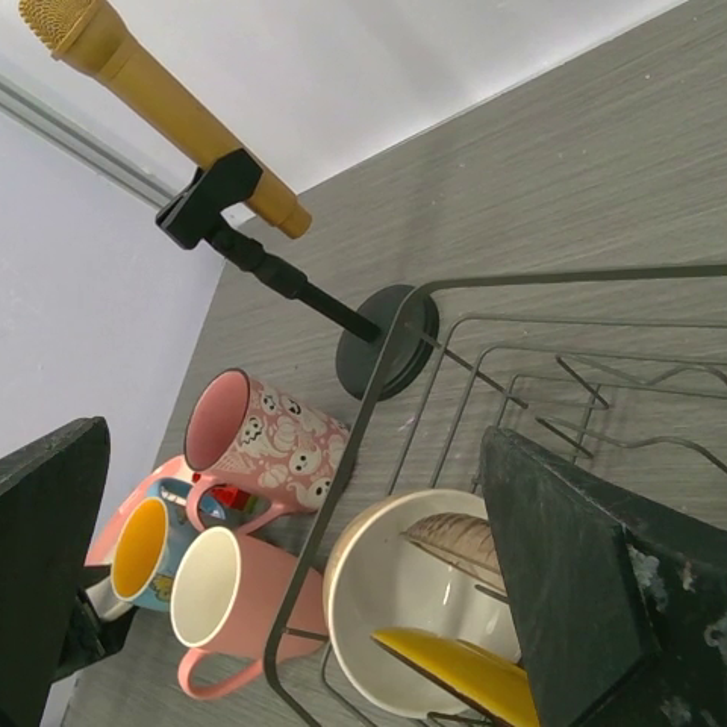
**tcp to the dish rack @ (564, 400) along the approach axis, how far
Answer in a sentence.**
I'd say 17 centimeters.

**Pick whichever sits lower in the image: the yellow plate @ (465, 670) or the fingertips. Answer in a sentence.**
In the image, the yellow plate @ (465, 670) appears lower than the fingertips.

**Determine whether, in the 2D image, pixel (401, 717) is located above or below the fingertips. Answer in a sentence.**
Pixel (401, 717) appears below the fingertips in the 2D image.

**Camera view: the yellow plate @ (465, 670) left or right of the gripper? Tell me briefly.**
Looks like right.

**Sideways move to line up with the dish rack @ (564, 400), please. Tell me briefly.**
17 centimeters to the right, roughly.

